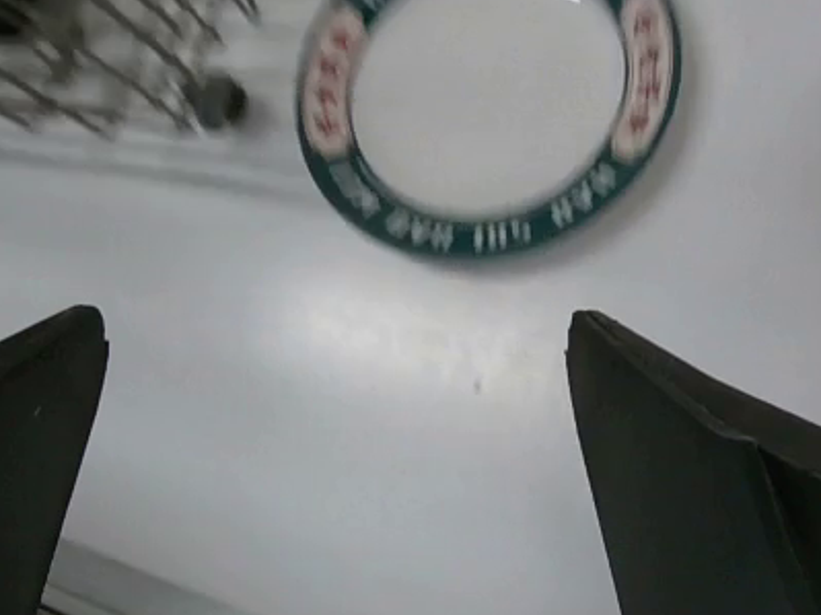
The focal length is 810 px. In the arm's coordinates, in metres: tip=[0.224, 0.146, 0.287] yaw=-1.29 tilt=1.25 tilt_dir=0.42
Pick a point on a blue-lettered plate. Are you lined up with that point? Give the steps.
Blue-lettered plate: pixel (490, 81)
Spot straight below the gripper: (566, 445)
Error right in the image: about -0.023 m
Error up in the image: about 0.184 m
Image right, in the arm's axes = (cos(yaw), sin(yaw)) = (cos(-1.29), sin(-1.29)) = (0.277, -0.961)
Image up, in the arm's axes = (-sin(yaw), cos(yaw)) = (0.961, 0.277)
Move = error right * image right + error up * image up = -0.023 * (0.277, -0.961) + 0.184 * (0.961, 0.277) = (0.170, 0.073) m
Goal = tip + move = (0.224, 0.146) + (0.170, 0.073) = (0.394, 0.219) m
Length of the move = sqrt(0.170^2 + 0.073^2) = 0.185 m
Lined up (within 0.02 m)? 0.185 >= 0.02, so no
